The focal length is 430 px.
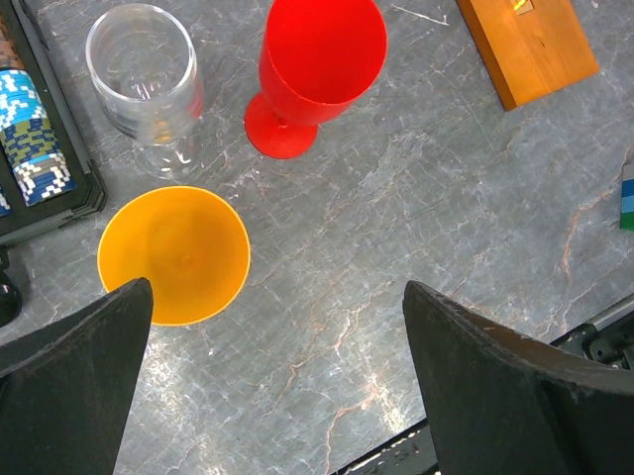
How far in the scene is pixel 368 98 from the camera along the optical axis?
17.99 inches

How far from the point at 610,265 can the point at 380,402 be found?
316 mm

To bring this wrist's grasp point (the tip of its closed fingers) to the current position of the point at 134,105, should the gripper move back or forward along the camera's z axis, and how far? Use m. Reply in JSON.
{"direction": "forward", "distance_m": 0.080}

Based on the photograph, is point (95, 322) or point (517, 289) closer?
point (95, 322)

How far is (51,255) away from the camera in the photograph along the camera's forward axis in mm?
369

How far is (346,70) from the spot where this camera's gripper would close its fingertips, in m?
0.221

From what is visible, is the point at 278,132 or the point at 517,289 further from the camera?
the point at 517,289

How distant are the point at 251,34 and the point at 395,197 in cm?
22.4

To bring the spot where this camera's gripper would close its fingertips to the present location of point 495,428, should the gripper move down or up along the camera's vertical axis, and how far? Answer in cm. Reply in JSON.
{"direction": "down", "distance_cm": 2.0}

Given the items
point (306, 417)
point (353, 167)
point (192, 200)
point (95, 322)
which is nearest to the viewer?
point (95, 322)

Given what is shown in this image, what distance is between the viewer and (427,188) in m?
0.466

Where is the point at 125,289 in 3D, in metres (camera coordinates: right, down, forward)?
(-0.058, 0.016, 0.125)

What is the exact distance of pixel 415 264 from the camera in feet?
1.495

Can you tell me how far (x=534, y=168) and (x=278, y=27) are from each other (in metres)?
0.352

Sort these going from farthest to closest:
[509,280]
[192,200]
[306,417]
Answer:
[509,280], [306,417], [192,200]

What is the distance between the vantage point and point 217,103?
0.417 m

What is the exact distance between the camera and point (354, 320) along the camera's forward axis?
0.435m

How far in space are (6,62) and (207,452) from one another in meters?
0.372

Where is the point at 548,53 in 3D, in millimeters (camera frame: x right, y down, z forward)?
(256, -204, 493)

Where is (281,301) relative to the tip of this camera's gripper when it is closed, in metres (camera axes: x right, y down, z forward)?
(-0.022, 0.043, 0.270)

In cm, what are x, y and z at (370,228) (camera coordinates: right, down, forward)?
(5.5, -1.0, 44.7)

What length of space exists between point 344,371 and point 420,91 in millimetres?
307

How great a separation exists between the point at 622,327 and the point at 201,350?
1.521 feet

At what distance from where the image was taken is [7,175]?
1.042 feet

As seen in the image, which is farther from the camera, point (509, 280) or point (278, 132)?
point (509, 280)

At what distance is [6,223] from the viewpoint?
12.44 inches

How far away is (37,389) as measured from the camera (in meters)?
0.075
